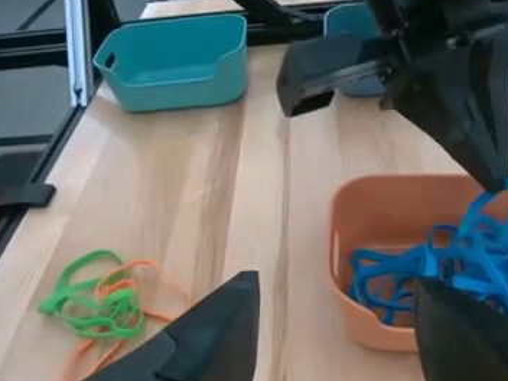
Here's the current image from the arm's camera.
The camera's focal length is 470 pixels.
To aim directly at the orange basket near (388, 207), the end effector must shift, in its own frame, down.
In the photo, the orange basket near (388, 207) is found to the right of the gripper.
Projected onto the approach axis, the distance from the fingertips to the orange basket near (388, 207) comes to 20.0 cm.
